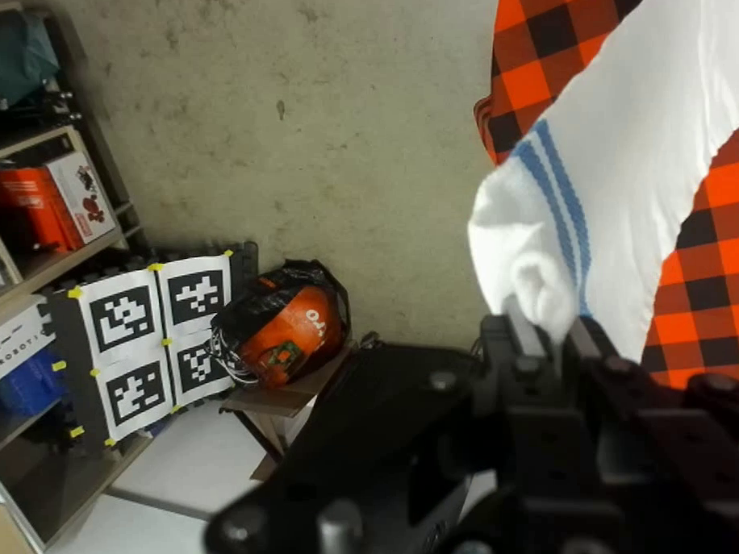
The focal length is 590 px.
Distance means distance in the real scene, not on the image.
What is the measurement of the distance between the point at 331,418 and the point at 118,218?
1120 mm

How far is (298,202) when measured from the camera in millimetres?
1846

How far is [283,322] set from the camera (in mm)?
1804

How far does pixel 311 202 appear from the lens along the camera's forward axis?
182.2cm

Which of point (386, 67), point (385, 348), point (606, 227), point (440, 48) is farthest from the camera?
point (385, 348)

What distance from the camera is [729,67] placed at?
17.7 cm

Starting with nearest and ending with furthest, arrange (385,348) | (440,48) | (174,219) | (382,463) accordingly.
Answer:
(382,463) → (440,48) → (385,348) → (174,219)

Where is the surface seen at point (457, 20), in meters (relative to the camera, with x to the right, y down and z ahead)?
(0.202, -0.591, 1.346)

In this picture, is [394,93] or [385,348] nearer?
[394,93]

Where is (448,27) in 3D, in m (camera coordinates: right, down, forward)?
(0.184, -0.581, 1.365)

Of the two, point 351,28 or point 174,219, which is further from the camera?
point 174,219

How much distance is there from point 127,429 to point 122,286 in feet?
1.857

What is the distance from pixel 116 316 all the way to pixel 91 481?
68.1 cm

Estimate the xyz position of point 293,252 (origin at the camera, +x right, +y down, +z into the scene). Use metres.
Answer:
(-0.246, -0.082, 1.966)

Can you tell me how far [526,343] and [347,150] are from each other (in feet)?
5.162

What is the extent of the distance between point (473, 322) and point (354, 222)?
470 millimetres

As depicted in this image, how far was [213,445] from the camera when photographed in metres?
2.267

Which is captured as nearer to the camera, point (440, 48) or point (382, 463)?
point (382, 463)

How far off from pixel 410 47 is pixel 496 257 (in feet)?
4.517

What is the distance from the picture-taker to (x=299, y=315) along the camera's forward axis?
71.88 inches

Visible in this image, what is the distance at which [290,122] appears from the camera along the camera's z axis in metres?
1.708

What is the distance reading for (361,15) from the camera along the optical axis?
4.746 feet

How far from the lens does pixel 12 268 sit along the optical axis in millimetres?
1881
